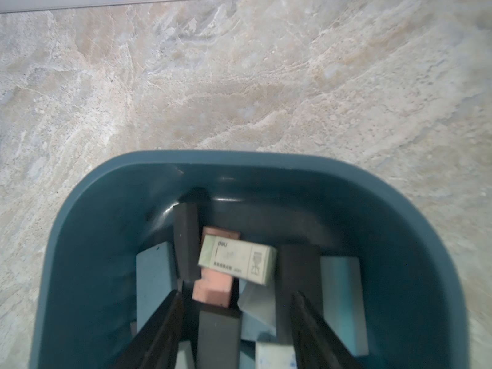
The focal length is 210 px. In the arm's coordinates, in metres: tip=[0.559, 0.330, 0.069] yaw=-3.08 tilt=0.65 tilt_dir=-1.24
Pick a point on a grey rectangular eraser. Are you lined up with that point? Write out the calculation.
Grey rectangular eraser: at (186, 227)
Going straight down, the gripper lands at: (246, 289)
Error right in the picture ~ -0.037 m
Error up in the picture ~ 0.030 m
Picture right, in the arm's axes = (cos(yaw), sin(yaw)) = (cos(-3.08), sin(-3.08)) = (-0.998, -0.062)
Picture up, in the arm's axes = (-sin(yaw), cos(yaw)) = (0.062, -0.998)
Move = error right * picture right + error up * picture up = -0.037 * (-0.998, -0.062) + 0.030 * (0.062, -0.998) = (0.039, -0.028) m
New position = tip + move = (0.559, 0.330) + (0.039, -0.028) = (0.598, 0.302) m
Length of the move = sqrt(0.039**2 + (-0.028)**2) = 0.048 m
Lined up (within 0.02 m)? 0.048 >= 0.02, so no
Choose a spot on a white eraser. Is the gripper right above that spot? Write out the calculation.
White eraser: at (243, 259)
Going straight down, the gripper lands at: (246, 289)
Error right in the picture ~ 0.000 m
Error up in the picture ~ 0.015 m
Picture right, in the arm's axes = (cos(yaw), sin(yaw)) = (cos(-3.08), sin(-3.08)) = (-0.998, -0.062)
Picture up, in the arm's axes = (-sin(yaw), cos(yaw)) = (0.062, -0.998)
Move = error right * picture right + error up * picture up = 0.000 * (-0.998, -0.062) + 0.015 * (0.062, -0.998) = (0.001, -0.015) m
New position = tip + move = (0.559, 0.330) + (0.001, -0.015) = (0.560, 0.315) m
Length of the move = sqrt(0.001**2 + (-0.015)**2) = 0.015 m
Lined up (within 0.02 m)? 0.015 < 0.02, so yes
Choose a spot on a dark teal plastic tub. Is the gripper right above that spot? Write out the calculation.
Dark teal plastic tub: at (288, 199)
Going straight down, the gripper lands at: (246, 289)
Error right in the picture ~ 0.025 m
Error up in the picture ~ 0.047 m
Picture right, in the arm's axes = (cos(yaw), sin(yaw)) = (cos(-3.08), sin(-3.08)) = (-0.998, -0.062)
Picture up, in the arm's axes = (-sin(yaw), cos(yaw)) = (0.062, -0.998)
Move = error right * picture right + error up * picture up = 0.025 * (-0.998, -0.062) + 0.047 * (0.062, -0.998) = (-0.022, -0.048) m
New position = tip + move = (0.559, 0.330) + (-0.022, -0.048) = (0.537, 0.282) m
Length of the move = sqrt((-0.022)**2 + (-0.048)**2) = 0.053 m
Lined up (within 0.02 m)? 0.053 >= 0.02, so no
